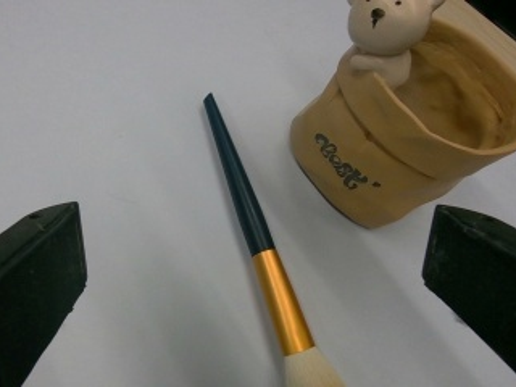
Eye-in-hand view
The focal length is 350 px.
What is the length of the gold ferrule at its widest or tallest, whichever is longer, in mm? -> 45
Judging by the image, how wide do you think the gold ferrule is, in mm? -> 13
